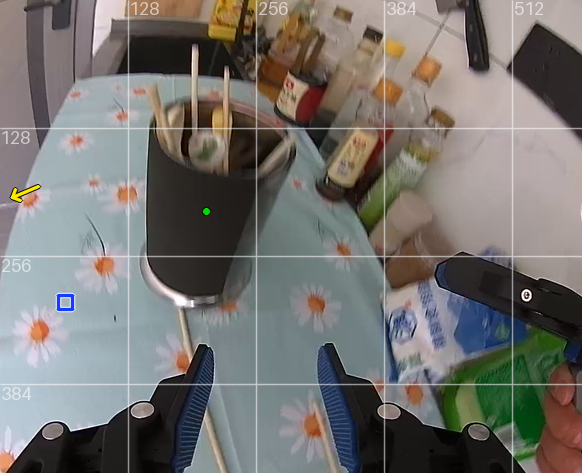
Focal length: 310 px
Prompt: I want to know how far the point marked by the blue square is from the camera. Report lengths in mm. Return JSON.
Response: {"value_mm": 239}

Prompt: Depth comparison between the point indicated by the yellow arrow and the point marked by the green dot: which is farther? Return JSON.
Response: {"value": "point indicated by the yellow arrow"}

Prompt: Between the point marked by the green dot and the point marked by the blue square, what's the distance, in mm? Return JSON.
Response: {"value_mm": 184}

